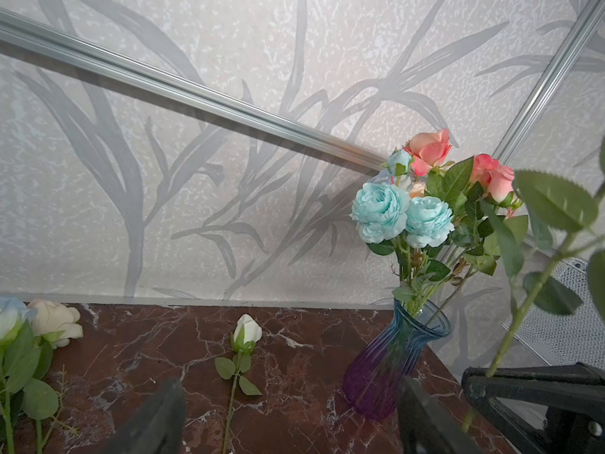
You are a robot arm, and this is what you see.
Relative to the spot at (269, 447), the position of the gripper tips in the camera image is higher.
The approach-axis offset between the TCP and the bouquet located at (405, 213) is 10.2 inches.
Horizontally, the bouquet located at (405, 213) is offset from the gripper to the right.
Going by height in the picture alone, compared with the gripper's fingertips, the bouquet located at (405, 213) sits higher.
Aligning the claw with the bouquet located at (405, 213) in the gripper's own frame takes 5.7 inches right and 2.1 inches down.
